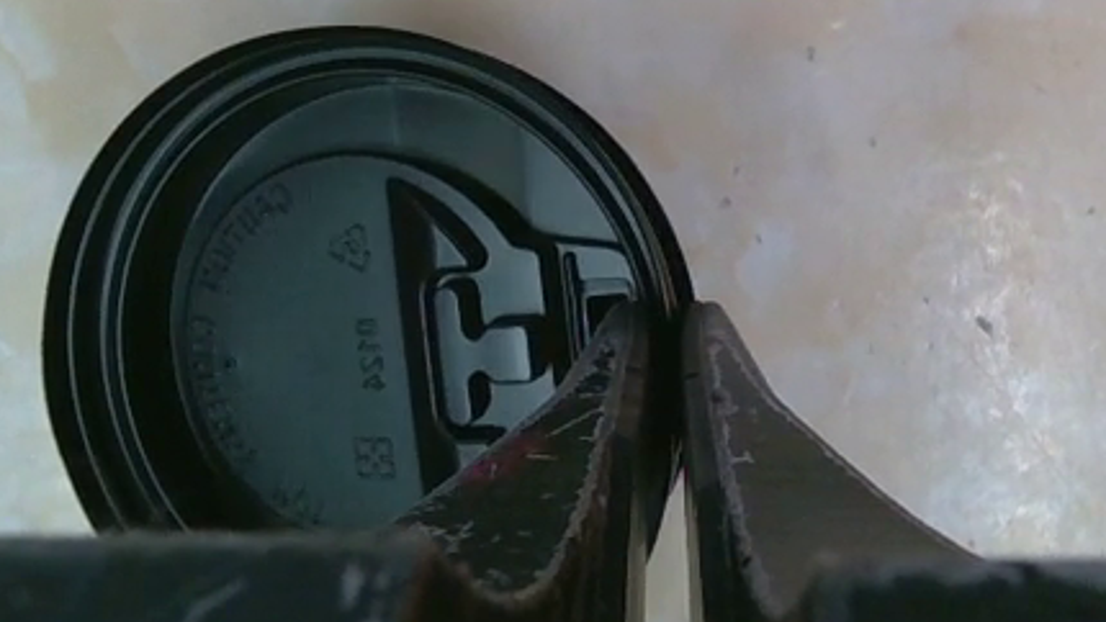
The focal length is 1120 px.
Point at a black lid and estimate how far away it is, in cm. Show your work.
Position in the image: (361, 224)
Opposite edges: (66, 458), (559, 96)
Apparent size = sqrt((559 - 66)^2 + (458 - 96)^2) = 612 px
Physical size ≈ 8.6 cm
Distance from the camera = focal length * physical size / apparent size = 1120 * 8.6 / 612 = 15.7 cm
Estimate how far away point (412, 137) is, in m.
0.16
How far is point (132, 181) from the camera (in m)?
0.15
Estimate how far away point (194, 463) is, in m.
0.17
